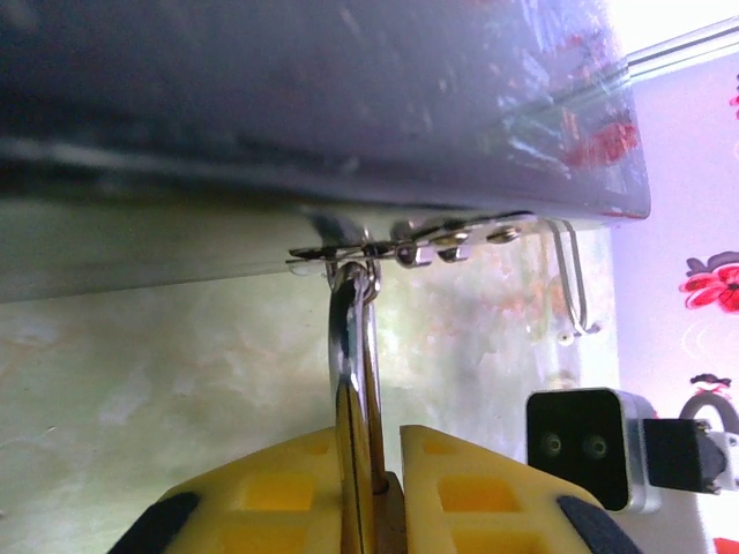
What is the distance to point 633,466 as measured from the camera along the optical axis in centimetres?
15.3

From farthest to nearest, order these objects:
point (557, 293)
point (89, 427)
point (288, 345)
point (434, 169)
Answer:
point (557, 293) > point (288, 345) > point (89, 427) > point (434, 169)

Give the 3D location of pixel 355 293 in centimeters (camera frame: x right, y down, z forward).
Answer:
(-0.2, 0.3, 7.2)

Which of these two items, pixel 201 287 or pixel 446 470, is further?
pixel 201 287

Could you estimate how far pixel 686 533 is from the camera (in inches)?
5.83

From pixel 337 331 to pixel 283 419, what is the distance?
0.262 ft

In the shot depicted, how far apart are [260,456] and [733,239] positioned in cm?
74.1

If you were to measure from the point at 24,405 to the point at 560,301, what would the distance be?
0.387 metres

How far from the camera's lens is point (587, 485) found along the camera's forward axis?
0.161 meters

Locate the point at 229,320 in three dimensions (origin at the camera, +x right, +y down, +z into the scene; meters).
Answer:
(-0.040, 0.012, 0.128)

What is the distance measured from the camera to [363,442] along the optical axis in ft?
0.237

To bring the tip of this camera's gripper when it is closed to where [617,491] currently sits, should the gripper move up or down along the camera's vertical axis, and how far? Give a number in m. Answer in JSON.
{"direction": "down", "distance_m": 0.043}

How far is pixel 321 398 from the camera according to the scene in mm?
154

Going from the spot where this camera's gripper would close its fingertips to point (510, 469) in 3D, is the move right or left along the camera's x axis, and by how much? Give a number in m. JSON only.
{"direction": "right", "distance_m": 0.021}

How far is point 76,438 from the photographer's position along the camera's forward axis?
9.5 cm

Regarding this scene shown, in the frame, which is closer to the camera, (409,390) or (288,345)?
(288,345)

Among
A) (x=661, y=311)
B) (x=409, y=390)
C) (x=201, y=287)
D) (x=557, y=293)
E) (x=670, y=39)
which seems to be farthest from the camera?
(x=670, y=39)

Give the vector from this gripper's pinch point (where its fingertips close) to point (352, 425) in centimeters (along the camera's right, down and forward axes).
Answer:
(-0.4, -0.6, -2.3)

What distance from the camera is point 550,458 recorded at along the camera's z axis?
0.571ft

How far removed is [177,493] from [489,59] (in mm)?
80

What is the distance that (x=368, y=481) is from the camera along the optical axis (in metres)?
0.071

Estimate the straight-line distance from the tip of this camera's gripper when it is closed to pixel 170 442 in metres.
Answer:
0.054

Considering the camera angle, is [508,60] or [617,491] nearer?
[508,60]

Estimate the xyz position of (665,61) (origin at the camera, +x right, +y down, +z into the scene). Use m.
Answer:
(0.456, -0.331, 0.692)

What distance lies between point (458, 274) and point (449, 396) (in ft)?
0.213

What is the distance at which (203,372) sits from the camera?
12.0 centimetres
